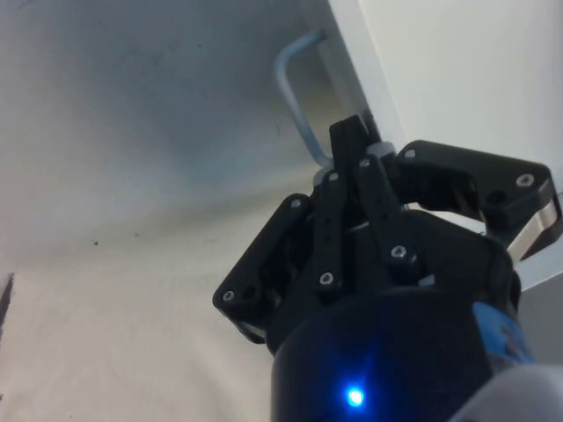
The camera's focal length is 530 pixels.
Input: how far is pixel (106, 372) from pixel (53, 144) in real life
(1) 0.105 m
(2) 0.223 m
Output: (2)
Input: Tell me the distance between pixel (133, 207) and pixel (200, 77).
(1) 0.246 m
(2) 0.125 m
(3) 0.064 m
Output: (2)
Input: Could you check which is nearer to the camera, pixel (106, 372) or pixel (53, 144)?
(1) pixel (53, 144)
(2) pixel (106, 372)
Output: (1)
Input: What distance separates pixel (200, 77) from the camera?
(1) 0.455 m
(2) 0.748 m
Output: (1)
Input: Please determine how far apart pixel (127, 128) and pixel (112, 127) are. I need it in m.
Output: 0.012 m
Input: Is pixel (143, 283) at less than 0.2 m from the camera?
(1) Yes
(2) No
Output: (2)
